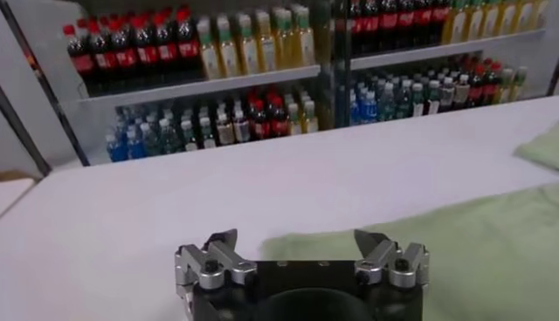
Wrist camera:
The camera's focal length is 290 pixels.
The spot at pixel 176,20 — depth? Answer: It's about 38.0 inches away.
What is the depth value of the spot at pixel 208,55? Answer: About 40.3 inches from the camera.
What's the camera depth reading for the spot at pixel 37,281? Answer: Looks like 10.3 inches.
